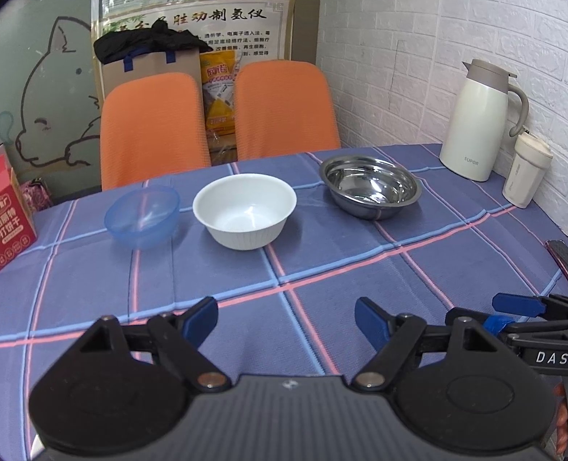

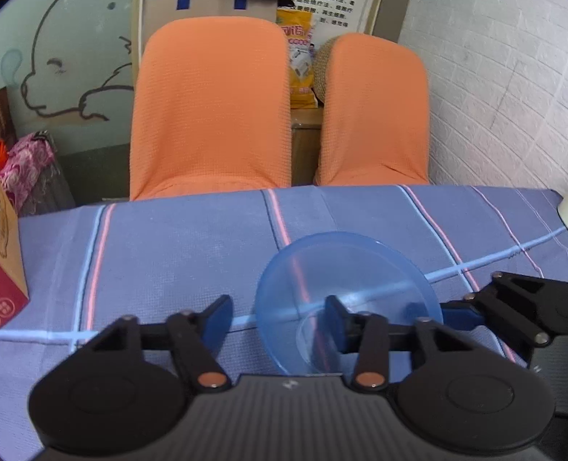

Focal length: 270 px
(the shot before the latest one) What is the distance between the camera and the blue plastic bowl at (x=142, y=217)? The camera is 0.338 m from the blue plastic bowl at (x=142, y=217).
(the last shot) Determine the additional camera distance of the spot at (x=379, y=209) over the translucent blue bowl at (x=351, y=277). It's 0.096 m deeper.
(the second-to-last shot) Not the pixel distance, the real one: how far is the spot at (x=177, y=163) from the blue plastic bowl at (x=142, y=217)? Straight line: 0.493 m.
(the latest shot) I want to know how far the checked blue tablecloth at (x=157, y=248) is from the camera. I'd say 0.182 m.
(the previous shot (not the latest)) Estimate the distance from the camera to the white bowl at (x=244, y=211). It's roughly 0.340 m from the lens.
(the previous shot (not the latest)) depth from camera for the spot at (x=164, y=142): The camera is 0.744 m from the spot at (x=164, y=142).
